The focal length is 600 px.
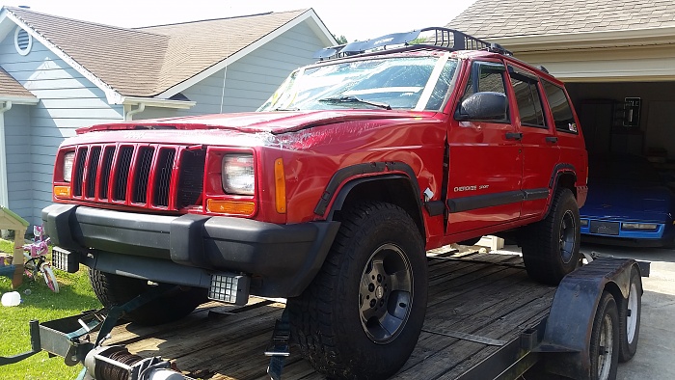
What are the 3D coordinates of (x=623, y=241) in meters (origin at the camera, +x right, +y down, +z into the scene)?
(4.93, 0.89, 10.30)

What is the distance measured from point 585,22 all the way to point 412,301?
27.0 ft

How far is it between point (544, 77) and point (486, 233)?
1.92 meters

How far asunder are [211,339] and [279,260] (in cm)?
113

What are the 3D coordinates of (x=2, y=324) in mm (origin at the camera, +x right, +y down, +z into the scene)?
(-3385, 1359, 6035)

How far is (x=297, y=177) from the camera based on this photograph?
2521 millimetres

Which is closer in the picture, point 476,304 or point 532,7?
point 476,304

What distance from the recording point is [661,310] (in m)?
6.78

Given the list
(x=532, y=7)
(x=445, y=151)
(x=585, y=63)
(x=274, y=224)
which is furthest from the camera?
(x=532, y=7)

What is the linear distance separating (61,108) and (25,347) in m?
7.51

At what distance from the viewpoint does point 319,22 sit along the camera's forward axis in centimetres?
1475

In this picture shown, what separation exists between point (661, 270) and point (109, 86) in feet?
31.1

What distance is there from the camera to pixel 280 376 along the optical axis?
8.28 ft

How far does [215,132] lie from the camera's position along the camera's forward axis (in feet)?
8.62

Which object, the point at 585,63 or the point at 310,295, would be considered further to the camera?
the point at 585,63

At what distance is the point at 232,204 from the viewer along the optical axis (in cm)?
250

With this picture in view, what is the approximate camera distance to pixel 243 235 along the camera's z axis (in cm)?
238

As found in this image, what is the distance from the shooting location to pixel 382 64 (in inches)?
166

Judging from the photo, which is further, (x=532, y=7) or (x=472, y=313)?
(x=532, y=7)

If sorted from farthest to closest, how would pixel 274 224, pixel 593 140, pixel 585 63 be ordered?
pixel 593 140 → pixel 585 63 → pixel 274 224

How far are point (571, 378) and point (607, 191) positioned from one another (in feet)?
27.9

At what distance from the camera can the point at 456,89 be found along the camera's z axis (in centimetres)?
383

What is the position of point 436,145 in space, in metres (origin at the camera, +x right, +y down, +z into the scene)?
(0.57, -0.26, 3.46)
